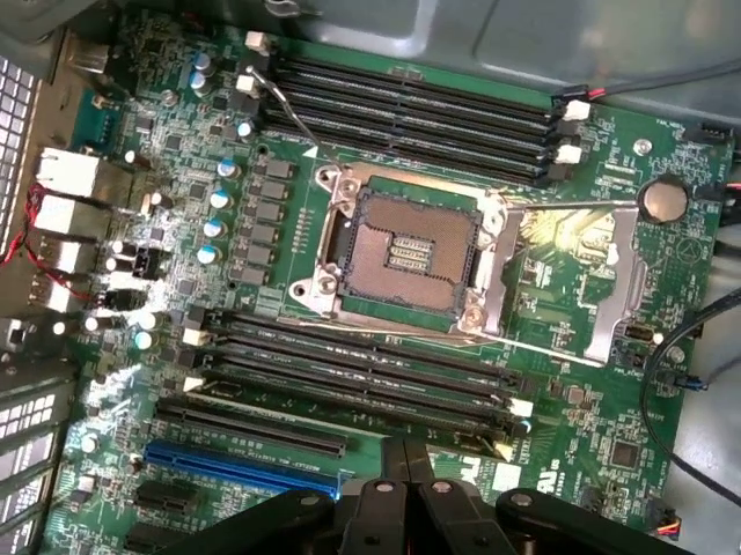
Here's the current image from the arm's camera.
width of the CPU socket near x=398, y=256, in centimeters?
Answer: Close to 5.9 cm.
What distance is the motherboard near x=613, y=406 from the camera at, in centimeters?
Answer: That's 21.8 cm.
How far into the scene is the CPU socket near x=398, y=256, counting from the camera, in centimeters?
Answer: The CPU socket near x=398, y=256 sits about 22.1 cm away.
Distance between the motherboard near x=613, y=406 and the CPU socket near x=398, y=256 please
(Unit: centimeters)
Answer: My estimate is 12.6 cm.
